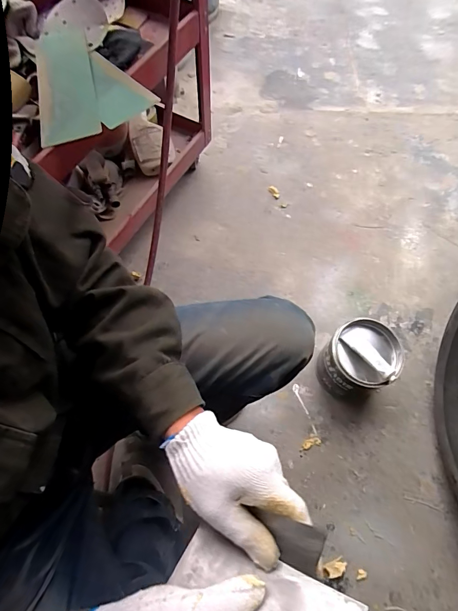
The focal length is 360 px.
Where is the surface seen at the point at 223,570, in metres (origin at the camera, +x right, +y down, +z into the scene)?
(-0.005, 0.221, 0.299)

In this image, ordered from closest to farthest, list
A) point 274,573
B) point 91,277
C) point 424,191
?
point 274,573, point 91,277, point 424,191

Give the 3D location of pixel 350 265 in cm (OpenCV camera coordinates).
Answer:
(34.7, -11.3, 102.3)

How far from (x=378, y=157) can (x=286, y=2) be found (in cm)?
81.0

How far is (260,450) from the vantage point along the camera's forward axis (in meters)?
0.317

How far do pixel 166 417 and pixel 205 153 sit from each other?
1.019m

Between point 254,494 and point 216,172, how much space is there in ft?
3.383

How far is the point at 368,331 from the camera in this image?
799mm

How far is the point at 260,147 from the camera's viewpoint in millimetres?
1184

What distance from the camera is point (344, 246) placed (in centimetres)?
105.0

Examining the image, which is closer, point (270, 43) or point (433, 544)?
point (433, 544)

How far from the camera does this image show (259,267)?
1.033m

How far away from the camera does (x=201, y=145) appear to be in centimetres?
102.2

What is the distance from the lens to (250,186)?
3.687 feet

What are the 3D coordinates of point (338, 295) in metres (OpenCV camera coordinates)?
(0.302, -0.028, 0.996)

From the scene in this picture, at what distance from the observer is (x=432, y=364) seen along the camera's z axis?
3.014 ft

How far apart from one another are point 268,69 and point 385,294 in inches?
36.80

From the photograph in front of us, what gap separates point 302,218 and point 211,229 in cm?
28.0

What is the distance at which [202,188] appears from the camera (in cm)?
110.7

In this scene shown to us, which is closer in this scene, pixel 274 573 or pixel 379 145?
pixel 274 573

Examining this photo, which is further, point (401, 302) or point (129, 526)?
point (401, 302)

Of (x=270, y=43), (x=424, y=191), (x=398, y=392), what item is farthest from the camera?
(x=270, y=43)

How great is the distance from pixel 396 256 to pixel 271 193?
0.416 m
